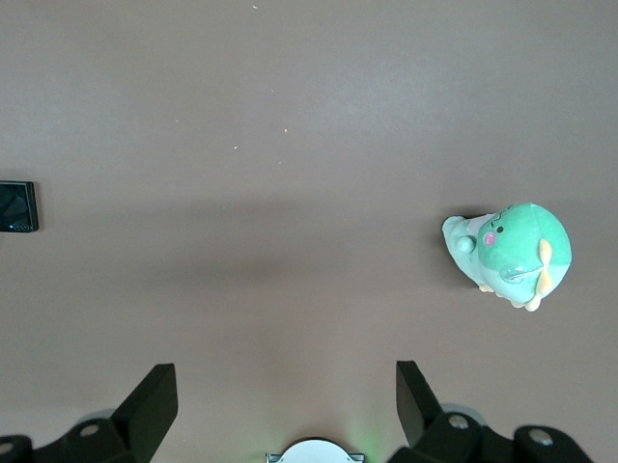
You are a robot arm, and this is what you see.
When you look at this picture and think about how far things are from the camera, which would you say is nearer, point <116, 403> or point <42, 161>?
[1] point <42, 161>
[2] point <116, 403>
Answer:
1
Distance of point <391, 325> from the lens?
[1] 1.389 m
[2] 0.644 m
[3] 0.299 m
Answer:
2
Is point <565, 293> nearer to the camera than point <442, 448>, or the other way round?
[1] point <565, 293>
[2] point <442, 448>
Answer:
2
